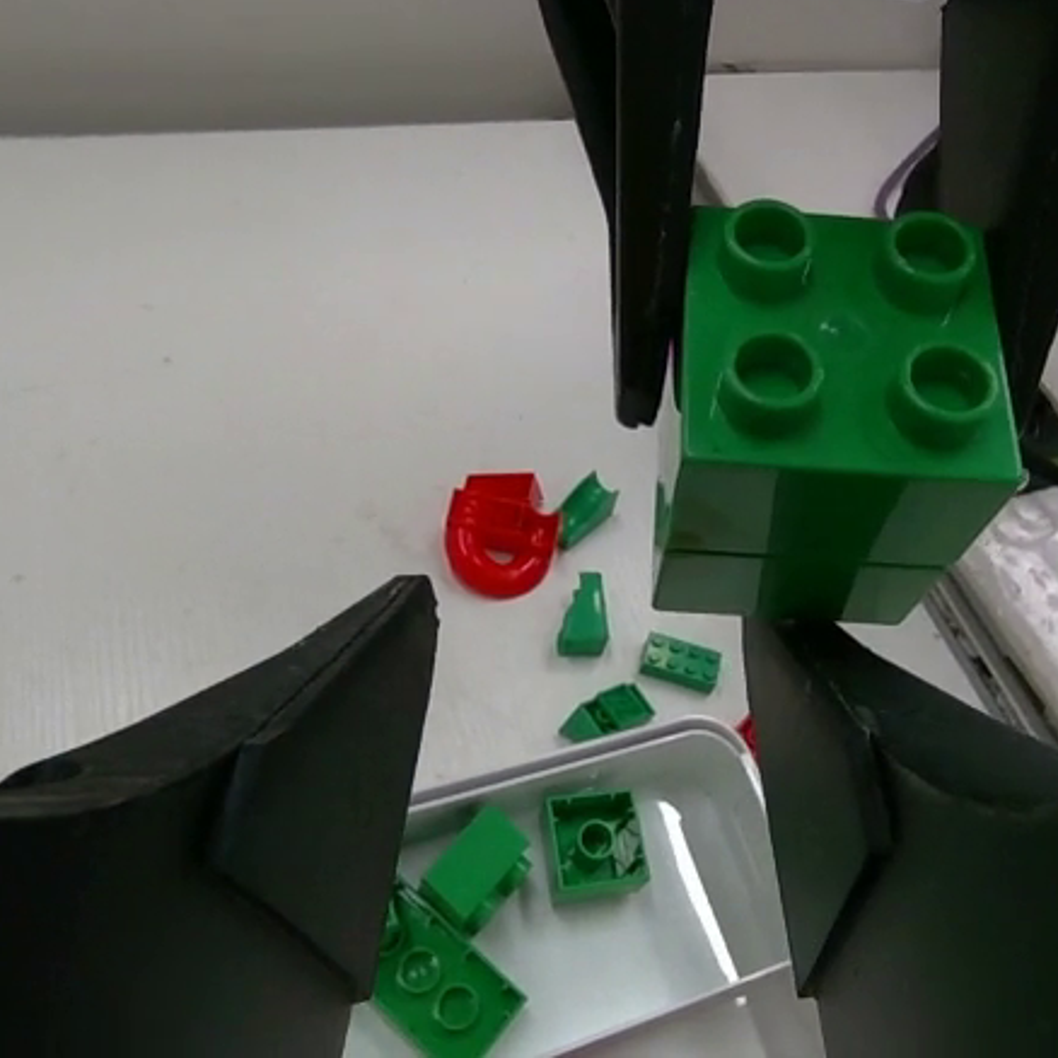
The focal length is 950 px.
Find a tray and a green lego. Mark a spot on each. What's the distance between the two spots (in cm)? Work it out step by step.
Tray: at (672, 967), depth ~ 32.3 cm
Green lego: at (484, 863), depth ~ 29.7 cm
Offset in the image plane ~ 7.7 cm
Depth offset = 32.3 - 29.7 = 2.6 cm
Distance = sqrt(offset in the image plane**2 + depth offset**2) = sqrt(7.7**2 + 2.6**2) = 8.1 cm
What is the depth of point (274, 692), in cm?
9.6
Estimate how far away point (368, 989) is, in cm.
11.4
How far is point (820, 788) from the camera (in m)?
0.090
